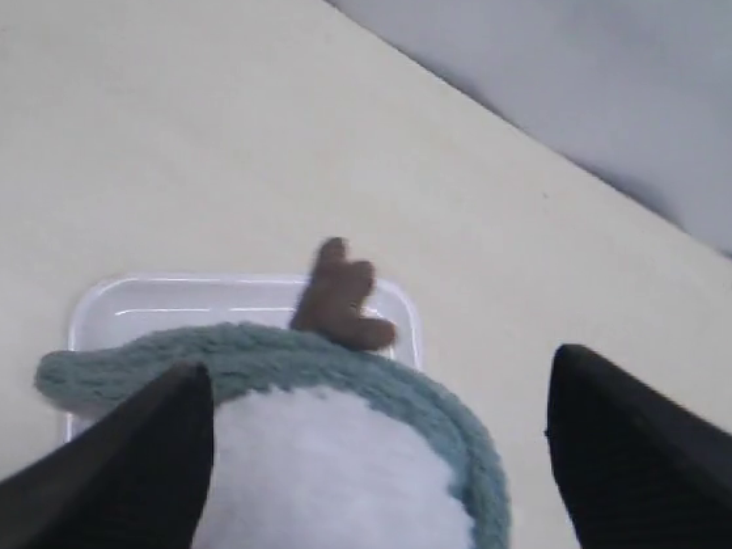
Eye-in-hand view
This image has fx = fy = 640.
Question: please estimate depth for pixel 726,468
Round it. Reply in plain English.
Answer: The camera is 3 inches from pixel 726,468.

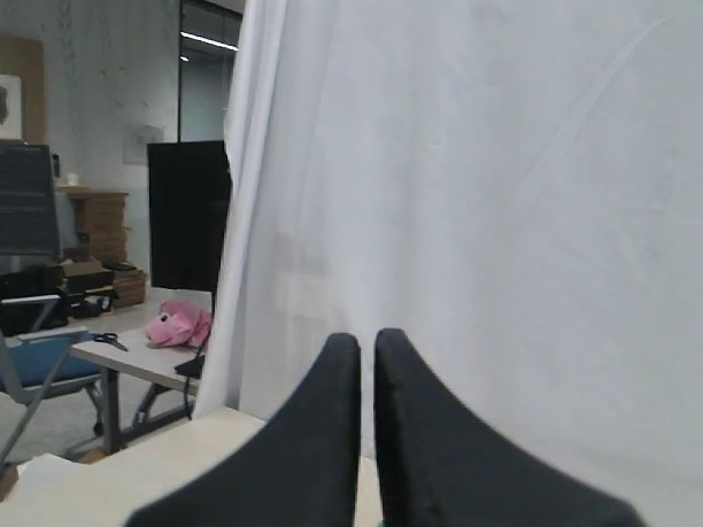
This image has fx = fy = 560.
Question: please estimate depth for pixel 136,147
Round it. Reply in plain English.
Answer: The camera is 208 inches from pixel 136,147.

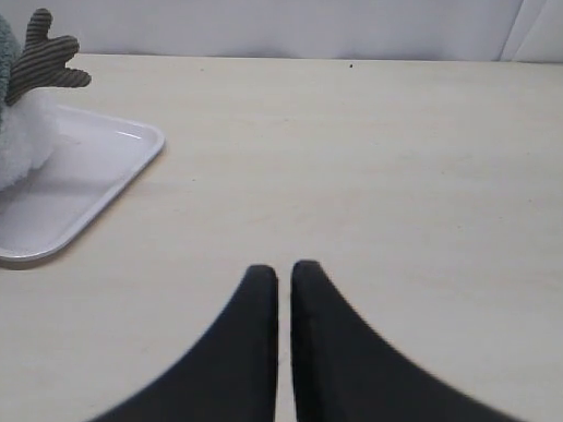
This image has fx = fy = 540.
Question: please estimate depth for pixel 385,51
Round it. Reply in plain English.
Answer: The camera is 27 inches from pixel 385,51.

